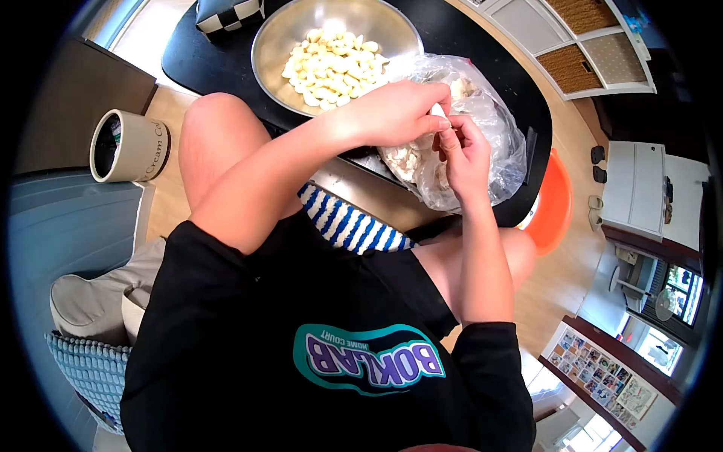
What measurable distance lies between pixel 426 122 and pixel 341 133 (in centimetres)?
10.2

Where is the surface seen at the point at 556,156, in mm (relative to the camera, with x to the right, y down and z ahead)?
(683, -278, 573)

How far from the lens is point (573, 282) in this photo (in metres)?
1.252

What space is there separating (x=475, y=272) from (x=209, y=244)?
34.8 centimetres

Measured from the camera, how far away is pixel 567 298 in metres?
1.248

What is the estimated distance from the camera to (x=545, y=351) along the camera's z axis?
1.298m

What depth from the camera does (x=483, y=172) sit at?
0.262 m

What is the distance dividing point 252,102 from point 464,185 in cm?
35.9

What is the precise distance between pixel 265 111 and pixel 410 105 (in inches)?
10.10

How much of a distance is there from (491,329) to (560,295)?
156.3 centimetres

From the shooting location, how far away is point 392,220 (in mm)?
854

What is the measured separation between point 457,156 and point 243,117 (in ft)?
0.933

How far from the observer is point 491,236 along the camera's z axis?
299 millimetres

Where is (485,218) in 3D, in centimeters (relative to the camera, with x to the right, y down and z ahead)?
(16.7, -2.3, 28.8)

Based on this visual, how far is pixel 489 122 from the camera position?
0.282 m

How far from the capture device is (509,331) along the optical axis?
11.90 inches

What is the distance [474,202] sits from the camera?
0.281 m

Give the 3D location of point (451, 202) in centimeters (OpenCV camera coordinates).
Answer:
(14.6, -5.4, 36.5)
